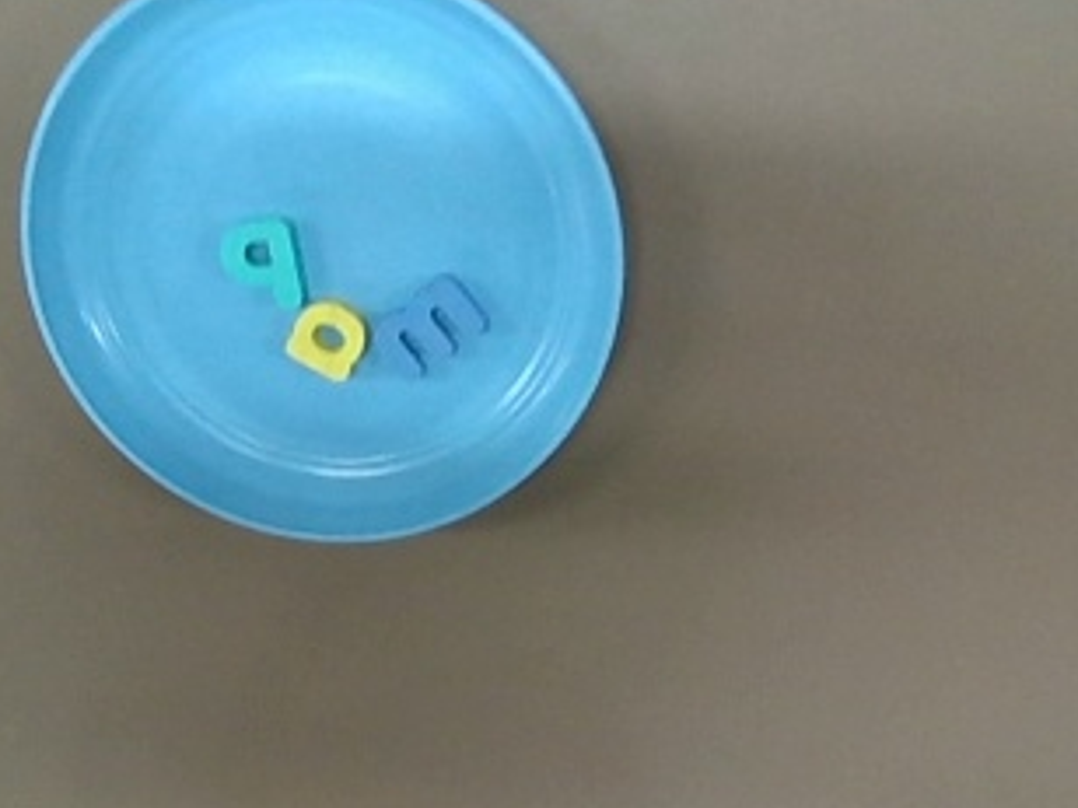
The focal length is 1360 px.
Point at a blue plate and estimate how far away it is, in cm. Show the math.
Location: (341, 96)
Edges: (22, 243), (621, 243)
Span in pixels = 621 − 22 = 599 px
Physical span ≈ 19.6 cm
Distance from the camera = focal length × physical span ÷ span in pixels = 1360 × 19.6 ÷ 599 = 44.5 cm
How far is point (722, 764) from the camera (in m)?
0.551
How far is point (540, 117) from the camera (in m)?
0.437
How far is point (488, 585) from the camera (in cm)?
51.9
